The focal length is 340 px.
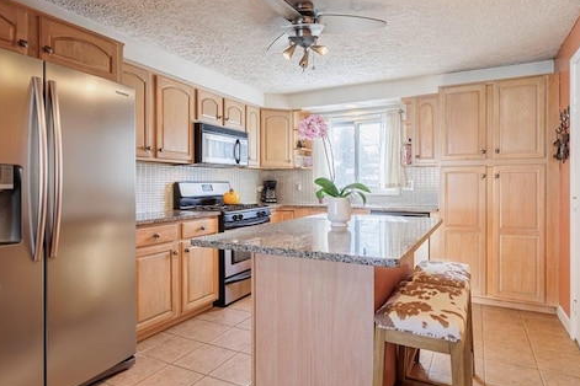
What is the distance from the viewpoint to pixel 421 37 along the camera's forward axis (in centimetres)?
260

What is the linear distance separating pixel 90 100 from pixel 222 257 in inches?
72.8

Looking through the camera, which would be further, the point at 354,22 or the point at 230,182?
the point at 230,182

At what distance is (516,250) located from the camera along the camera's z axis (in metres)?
3.06

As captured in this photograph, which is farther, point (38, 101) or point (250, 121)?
point (250, 121)

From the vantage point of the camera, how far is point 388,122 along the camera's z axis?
4230 mm

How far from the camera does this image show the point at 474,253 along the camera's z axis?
326 centimetres

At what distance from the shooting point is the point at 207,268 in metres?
3.29

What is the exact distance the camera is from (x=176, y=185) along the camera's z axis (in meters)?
3.65

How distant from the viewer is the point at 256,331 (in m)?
1.64

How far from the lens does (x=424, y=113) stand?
3639mm

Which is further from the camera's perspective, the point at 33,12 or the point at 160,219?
the point at 160,219

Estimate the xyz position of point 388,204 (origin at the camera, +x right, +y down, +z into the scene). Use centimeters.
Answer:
(128, 15, 423)

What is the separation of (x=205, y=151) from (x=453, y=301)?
2.74m

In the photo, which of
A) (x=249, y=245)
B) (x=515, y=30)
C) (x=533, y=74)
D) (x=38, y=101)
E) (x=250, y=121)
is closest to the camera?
(x=249, y=245)

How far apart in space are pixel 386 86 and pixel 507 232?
6.77 feet

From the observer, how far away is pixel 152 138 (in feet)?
10.0

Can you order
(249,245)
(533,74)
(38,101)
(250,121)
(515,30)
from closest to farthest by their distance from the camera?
(249,245)
(38,101)
(515,30)
(533,74)
(250,121)

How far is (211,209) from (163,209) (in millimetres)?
491

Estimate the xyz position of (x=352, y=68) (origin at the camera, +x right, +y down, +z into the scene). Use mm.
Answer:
(658, -1279, 3391)

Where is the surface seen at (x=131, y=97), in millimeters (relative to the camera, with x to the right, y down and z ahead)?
(-1000, -614, 2274)

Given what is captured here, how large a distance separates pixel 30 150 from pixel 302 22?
1592 mm

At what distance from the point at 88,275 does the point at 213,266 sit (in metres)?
1.39
